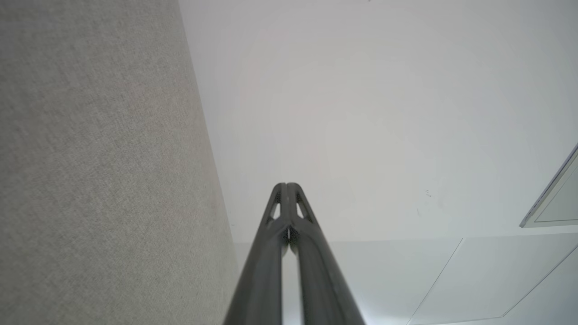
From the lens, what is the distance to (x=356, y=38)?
47.8 centimetres

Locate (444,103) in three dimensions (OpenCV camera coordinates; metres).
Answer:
(0.368, -0.120, 0.515)

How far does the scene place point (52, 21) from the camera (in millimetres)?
132

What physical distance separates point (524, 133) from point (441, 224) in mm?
361

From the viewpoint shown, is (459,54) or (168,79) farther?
(459,54)

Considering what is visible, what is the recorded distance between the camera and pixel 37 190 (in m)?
0.12

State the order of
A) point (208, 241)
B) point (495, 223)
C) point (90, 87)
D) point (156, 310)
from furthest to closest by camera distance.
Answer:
point (495, 223) > point (208, 241) > point (156, 310) > point (90, 87)

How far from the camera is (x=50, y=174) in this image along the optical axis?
130 mm

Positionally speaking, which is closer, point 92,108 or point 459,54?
point 92,108

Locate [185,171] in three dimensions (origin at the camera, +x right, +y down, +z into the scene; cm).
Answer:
(-13.7, 2.4, 29.7)

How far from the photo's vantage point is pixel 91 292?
6.14 inches

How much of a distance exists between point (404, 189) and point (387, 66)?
375mm

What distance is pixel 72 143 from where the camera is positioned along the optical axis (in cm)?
14.6

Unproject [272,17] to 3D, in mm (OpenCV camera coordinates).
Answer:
(-31, -291, 470)

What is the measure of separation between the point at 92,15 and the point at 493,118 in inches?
28.90

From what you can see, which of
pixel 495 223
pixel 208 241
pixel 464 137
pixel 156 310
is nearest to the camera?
pixel 156 310

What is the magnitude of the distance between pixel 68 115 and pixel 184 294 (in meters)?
0.25

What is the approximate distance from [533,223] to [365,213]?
0.57 m

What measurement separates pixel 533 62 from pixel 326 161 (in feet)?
1.65

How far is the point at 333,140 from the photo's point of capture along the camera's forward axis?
612 millimetres

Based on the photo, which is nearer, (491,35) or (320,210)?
(491,35)

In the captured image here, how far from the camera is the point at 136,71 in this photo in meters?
0.21

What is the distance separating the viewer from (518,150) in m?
0.56
